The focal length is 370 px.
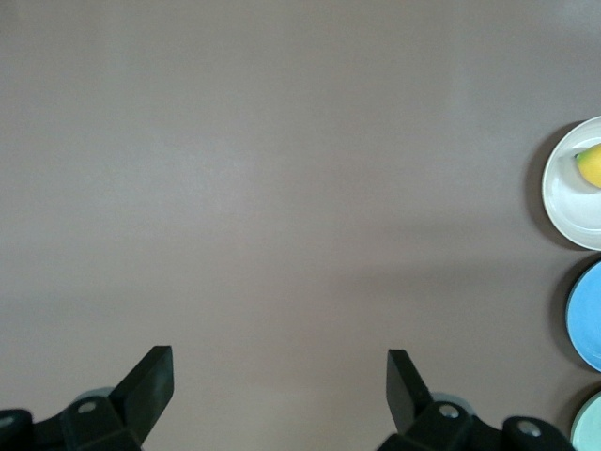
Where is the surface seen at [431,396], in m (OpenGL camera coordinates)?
(0.042, -0.054, -0.117)

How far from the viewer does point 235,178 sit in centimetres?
55.7

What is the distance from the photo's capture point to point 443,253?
1.835 ft

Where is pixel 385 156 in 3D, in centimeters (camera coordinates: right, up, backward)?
(12.4, 11.1, -55.0)

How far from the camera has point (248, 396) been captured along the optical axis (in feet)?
1.91

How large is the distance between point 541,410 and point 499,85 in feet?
1.67

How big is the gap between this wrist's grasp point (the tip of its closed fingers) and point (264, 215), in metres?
0.41

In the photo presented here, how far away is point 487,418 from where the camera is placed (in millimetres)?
574

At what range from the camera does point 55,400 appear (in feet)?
1.93

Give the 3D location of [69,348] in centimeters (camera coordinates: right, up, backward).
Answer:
(-37.8, -19.1, -58.2)

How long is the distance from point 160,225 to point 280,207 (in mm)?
189

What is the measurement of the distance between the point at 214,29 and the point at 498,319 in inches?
24.45

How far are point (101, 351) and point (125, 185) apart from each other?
0.27 m

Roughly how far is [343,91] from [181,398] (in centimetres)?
54.6

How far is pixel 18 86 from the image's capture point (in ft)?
1.81

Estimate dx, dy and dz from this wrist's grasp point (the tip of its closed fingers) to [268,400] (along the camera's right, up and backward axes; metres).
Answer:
(-0.046, -0.213, -0.418)

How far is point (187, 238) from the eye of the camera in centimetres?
56.5

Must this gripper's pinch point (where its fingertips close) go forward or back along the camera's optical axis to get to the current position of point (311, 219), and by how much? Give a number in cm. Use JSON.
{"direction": "forward", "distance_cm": 39.5}

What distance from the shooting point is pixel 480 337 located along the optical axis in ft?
1.86

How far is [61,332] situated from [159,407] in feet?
1.85

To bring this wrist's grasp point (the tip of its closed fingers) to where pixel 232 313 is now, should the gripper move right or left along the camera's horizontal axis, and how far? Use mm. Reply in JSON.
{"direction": "left", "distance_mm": 101}

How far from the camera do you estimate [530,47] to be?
0.54 meters
